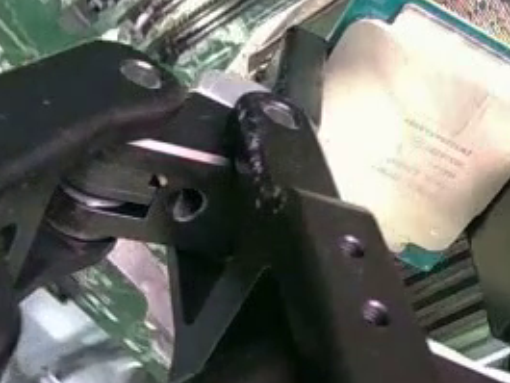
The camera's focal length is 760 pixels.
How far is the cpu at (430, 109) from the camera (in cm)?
15.0
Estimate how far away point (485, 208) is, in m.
0.155
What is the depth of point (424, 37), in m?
0.136
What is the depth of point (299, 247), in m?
0.082
